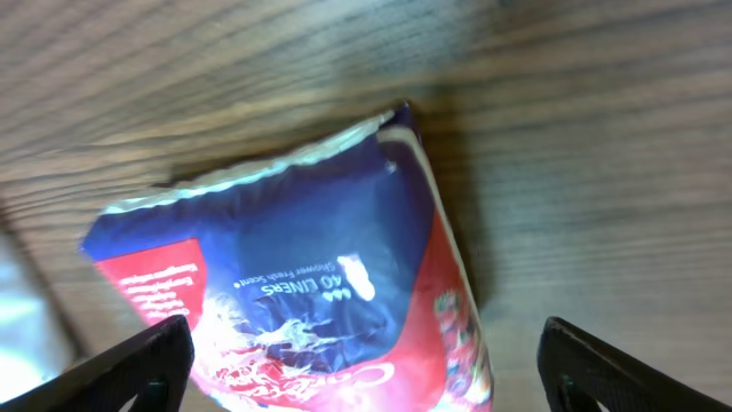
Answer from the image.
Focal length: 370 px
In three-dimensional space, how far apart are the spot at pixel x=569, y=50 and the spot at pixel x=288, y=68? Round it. approximately 0.09 meters
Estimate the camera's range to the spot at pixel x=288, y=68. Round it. approximately 0.14 meters
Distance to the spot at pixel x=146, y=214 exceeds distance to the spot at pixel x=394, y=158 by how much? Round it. approximately 0.03 meters
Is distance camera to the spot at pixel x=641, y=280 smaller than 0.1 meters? nope
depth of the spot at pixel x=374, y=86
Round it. approximately 0.13 meters
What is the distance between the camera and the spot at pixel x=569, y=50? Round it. approximately 0.11 meters
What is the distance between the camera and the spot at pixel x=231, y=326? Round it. approximately 0.13 meters
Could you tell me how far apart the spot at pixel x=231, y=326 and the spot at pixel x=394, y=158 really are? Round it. approximately 0.08 meters
